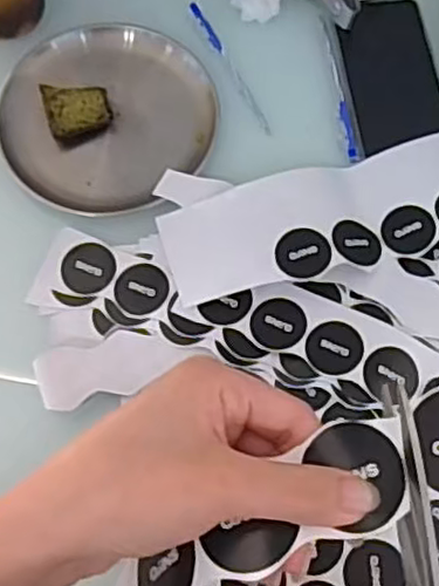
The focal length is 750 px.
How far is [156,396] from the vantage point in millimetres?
282

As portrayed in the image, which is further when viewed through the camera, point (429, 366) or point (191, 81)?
point (191, 81)

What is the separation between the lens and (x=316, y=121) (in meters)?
0.575

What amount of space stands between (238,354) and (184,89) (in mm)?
209

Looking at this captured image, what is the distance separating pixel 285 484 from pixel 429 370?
0.265 meters

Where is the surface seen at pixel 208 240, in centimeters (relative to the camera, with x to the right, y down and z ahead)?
(-0.7, -3.7, 52.8)

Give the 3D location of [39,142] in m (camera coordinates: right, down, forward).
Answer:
(-0.137, -0.115, 0.572)

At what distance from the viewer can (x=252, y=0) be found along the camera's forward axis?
591mm

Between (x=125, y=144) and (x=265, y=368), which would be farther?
(x=125, y=144)

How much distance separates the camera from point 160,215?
0.541m

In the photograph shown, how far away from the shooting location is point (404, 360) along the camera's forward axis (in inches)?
19.66

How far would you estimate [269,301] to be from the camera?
1.712 ft

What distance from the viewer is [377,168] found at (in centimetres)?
54.8

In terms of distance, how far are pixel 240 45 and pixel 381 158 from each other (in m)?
0.150

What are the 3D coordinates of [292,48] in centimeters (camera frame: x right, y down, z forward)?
(5.9, -19.8, 59.2)

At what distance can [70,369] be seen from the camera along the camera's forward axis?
50.3 cm

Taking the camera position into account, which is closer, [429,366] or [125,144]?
[429,366]

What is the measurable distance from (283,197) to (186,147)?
9.7cm

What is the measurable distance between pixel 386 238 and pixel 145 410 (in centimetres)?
30.1

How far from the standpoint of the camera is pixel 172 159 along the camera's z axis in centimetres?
57.8
